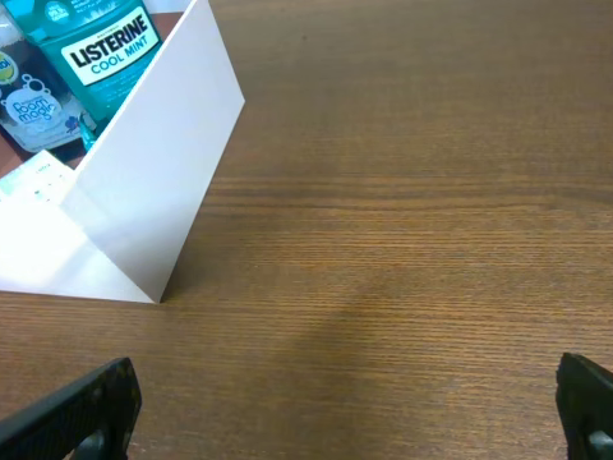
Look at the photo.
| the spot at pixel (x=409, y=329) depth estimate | 21.1 centimeters |
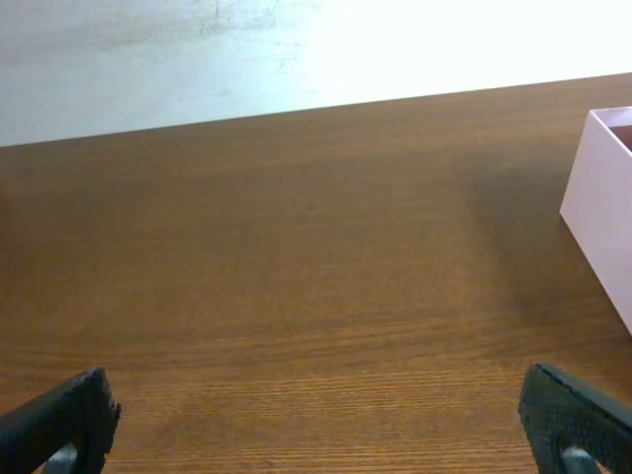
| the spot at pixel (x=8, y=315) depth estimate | 35.9 centimeters |
